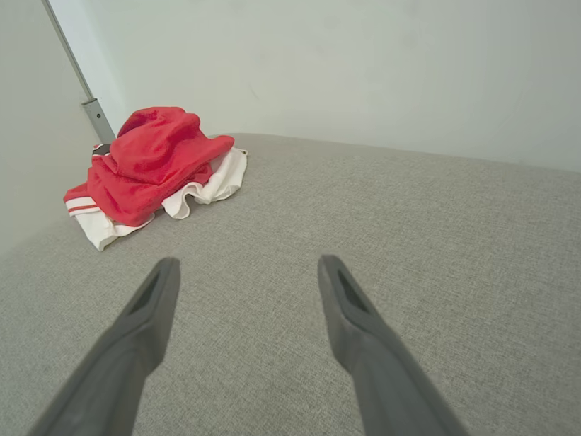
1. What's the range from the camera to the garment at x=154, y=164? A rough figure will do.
Around 37 cm
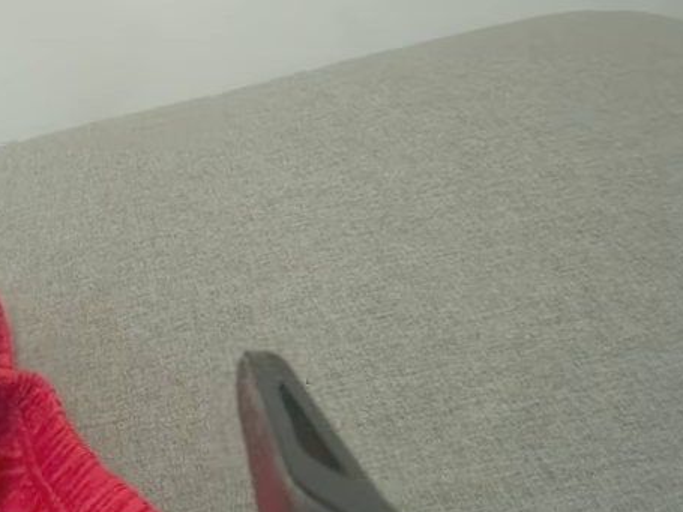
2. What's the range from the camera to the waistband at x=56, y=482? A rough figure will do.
Around 16 cm
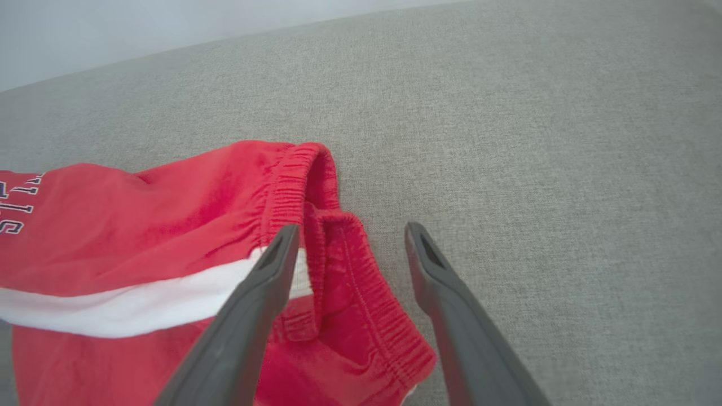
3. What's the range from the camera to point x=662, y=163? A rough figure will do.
Around 16 cm
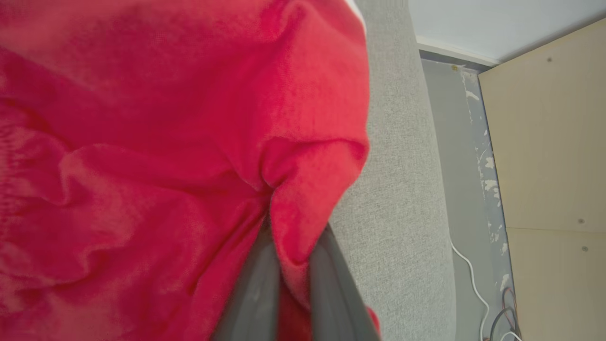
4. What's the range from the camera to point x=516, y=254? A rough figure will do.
Around 66 cm
